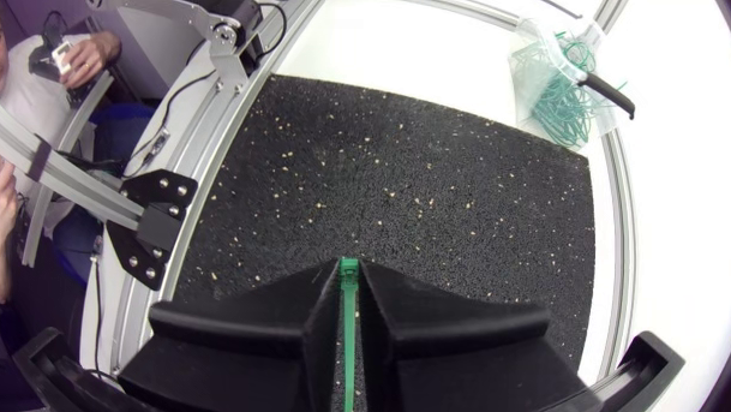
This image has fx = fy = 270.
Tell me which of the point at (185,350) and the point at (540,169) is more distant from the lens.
point at (540,169)
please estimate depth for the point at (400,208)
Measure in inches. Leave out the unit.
13.1
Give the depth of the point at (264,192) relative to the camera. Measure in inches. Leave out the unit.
13.2
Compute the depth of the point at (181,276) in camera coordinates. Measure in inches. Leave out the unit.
11.5
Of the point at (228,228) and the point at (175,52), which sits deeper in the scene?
point at (175,52)
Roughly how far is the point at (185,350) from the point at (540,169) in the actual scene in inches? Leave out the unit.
17.8
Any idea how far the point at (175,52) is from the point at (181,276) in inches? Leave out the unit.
57.6
